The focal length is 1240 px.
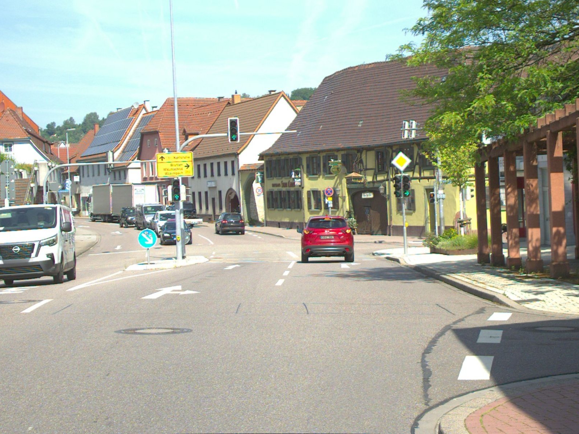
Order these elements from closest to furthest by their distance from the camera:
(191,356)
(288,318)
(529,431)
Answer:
(529,431) < (191,356) < (288,318)

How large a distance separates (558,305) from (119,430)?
1137 centimetres

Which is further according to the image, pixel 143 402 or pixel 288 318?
pixel 288 318

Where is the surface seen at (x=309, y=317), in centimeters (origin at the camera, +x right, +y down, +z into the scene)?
(27, 129, 1609)

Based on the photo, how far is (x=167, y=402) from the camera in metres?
9.05

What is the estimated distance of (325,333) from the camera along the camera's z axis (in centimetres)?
1348

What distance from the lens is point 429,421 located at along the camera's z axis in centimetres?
830

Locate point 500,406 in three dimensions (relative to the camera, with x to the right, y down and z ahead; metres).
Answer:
(1.47, 1.31, 8.68)

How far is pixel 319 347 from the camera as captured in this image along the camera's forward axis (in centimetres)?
1229

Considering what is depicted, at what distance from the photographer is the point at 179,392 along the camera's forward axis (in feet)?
31.4

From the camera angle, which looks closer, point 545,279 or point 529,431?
point 529,431

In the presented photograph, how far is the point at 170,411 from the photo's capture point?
28.8ft

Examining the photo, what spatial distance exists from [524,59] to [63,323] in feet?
44.8

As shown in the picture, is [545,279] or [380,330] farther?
[545,279]

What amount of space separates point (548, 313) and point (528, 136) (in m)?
9.05

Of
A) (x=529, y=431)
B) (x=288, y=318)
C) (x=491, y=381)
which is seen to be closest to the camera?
(x=529, y=431)

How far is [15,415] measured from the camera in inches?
336

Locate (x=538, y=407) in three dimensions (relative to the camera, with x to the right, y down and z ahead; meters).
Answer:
(1.70, 1.29, 8.49)

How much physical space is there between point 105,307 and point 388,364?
24.8 ft

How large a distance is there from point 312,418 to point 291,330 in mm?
5601

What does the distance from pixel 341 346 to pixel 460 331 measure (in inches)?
82.3

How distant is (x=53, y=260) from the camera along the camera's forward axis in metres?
30.1

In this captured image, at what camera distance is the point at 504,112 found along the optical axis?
25531 millimetres
